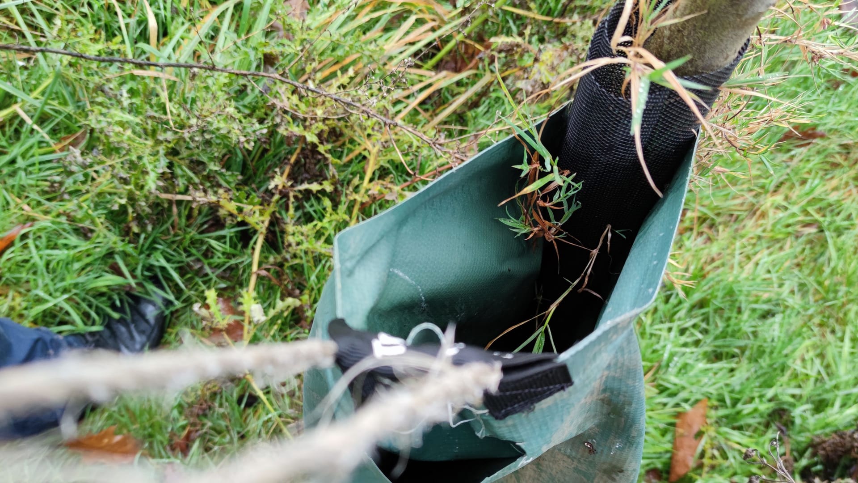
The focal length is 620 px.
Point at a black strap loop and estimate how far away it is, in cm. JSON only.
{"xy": [499, 403], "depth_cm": 37.2}
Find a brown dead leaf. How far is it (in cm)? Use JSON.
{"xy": [686, 440], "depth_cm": 81.5}
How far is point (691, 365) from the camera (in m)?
0.85
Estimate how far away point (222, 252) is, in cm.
85.2
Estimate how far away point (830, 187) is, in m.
1.00
